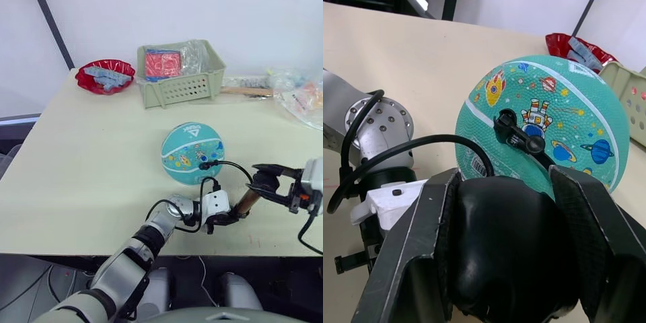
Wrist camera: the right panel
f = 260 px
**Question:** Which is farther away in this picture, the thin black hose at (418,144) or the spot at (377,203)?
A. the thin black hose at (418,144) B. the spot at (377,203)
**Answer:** A.

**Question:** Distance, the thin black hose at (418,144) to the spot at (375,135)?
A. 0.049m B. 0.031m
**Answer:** A.

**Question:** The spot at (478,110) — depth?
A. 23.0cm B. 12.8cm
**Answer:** A.

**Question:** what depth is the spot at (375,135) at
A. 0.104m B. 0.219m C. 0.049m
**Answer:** B.

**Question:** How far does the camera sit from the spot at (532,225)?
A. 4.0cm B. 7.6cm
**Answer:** B.

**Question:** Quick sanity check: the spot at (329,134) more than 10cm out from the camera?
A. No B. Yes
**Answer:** B.

